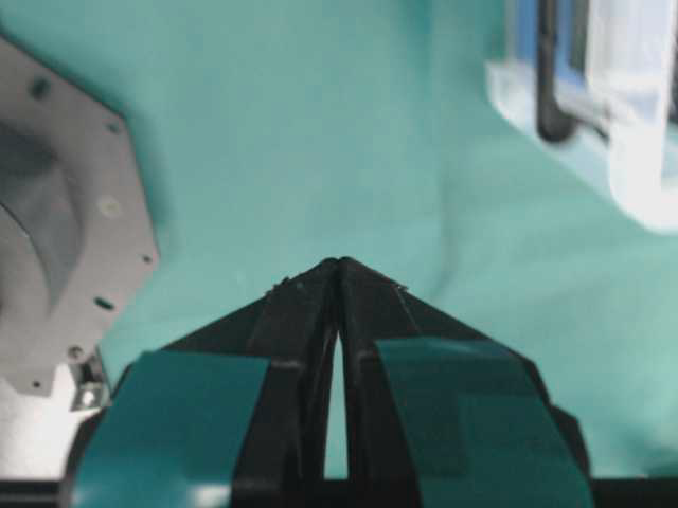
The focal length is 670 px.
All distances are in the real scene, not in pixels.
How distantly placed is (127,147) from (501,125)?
0.23m

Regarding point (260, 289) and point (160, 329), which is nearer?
point (160, 329)

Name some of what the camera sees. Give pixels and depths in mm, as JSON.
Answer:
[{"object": "case", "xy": [625, 139], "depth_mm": 262}, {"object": "grey mounting plate", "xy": [64, 222], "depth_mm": 392}]

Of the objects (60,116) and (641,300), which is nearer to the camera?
(60,116)

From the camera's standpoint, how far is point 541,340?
4.28 inches

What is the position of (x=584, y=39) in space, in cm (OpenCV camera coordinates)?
(11.0, -9.1, 29.0)

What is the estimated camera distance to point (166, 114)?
383 millimetres

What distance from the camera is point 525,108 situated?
0.36 metres

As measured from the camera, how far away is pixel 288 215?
0.42 meters

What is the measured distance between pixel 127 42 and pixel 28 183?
9.3 cm

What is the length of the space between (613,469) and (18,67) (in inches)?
13.74

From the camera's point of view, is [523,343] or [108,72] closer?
[523,343]

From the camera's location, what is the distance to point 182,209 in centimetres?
40.8

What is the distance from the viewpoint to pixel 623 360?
0.10 metres

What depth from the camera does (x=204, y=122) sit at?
388 mm

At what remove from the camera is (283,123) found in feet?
1.30

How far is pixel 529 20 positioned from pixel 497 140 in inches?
3.29

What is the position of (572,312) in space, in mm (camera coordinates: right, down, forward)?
(42, 11, 116)
